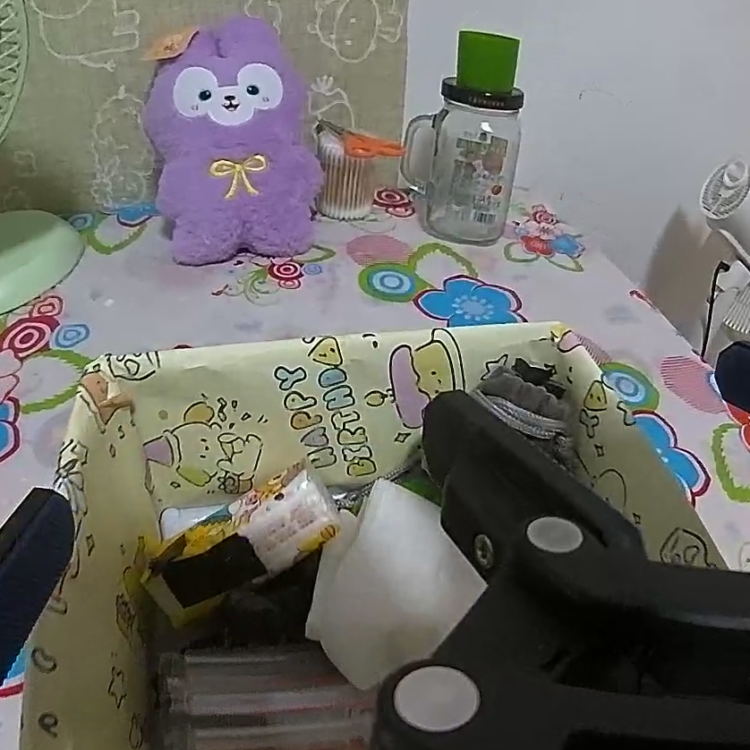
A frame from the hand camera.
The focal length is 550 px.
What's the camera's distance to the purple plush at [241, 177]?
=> Close to 41.4 cm.
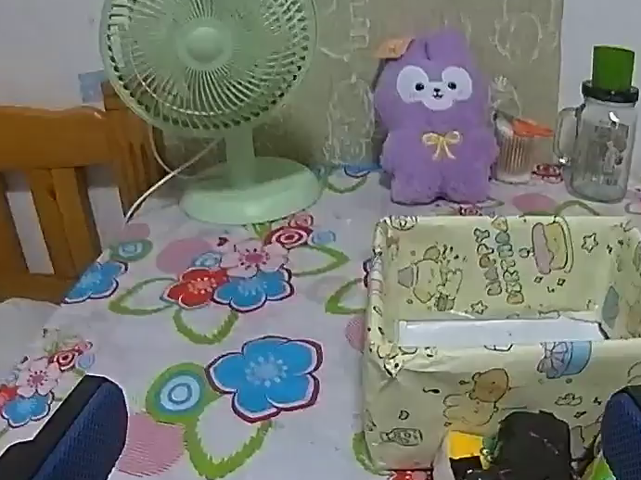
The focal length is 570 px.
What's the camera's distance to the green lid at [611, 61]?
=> Close to 59.8 cm.
